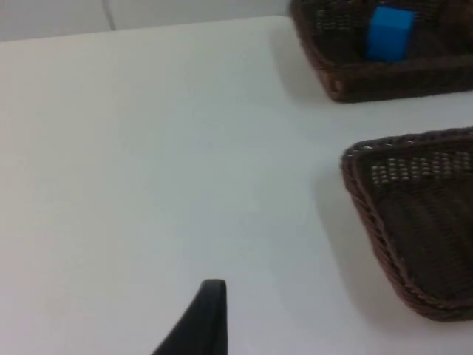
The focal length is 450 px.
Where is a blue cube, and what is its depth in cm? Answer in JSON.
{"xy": [389, 29], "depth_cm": 58.8}
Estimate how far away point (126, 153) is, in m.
0.551
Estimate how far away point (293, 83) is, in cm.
63.1
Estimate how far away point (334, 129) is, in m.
0.570
